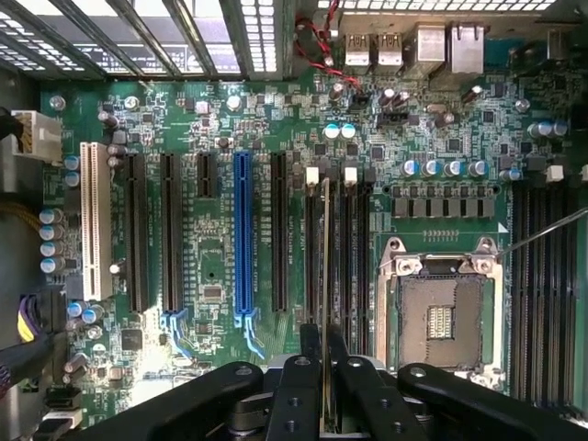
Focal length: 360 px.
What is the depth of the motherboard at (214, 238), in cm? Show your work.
Physical size ≈ 27.0 cm
Opposite edges: (46, 252), (512, 216)
Size in the image = √((512 - 46)² + (252 - 216)²) = 467 px
Depth = focal length · physical size / size in the image = 360 · 27.0 / 467 = 20.8 cm
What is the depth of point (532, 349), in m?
0.21
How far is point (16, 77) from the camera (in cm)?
19.3
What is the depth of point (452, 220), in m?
0.21
